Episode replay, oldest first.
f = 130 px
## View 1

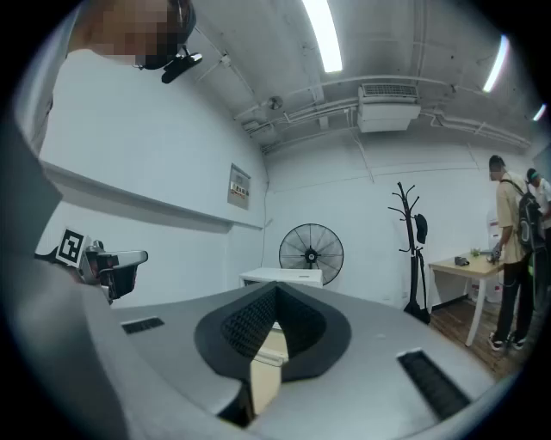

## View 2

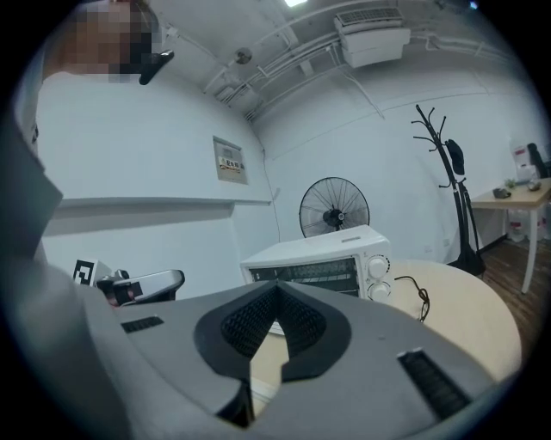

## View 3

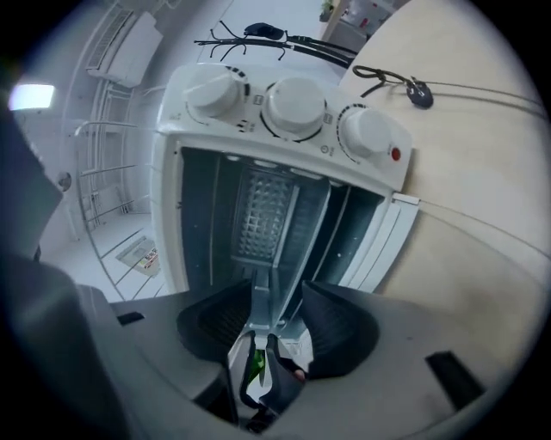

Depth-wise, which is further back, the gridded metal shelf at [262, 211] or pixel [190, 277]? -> the gridded metal shelf at [262, 211]
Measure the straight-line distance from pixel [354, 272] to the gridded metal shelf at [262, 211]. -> ~0.28 m
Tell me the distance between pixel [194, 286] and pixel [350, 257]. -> ~0.24 m
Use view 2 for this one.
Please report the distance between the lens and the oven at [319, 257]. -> ~0.29 m
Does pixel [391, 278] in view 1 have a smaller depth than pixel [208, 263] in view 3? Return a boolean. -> false
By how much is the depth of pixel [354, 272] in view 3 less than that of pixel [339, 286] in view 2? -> 0.30 m
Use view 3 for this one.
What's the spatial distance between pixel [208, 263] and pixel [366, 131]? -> ~0.28 m
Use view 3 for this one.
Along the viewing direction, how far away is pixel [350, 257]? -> ~0.16 m
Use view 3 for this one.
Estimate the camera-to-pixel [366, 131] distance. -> ~0.07 m
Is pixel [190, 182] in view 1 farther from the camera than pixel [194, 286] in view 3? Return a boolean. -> true
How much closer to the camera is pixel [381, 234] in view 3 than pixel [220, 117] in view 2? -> 1.27 m
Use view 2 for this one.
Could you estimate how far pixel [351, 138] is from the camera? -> ~1.32 m
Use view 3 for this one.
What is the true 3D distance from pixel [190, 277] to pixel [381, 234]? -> ~0.25 m
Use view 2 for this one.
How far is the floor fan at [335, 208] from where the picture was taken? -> ~1.20 m
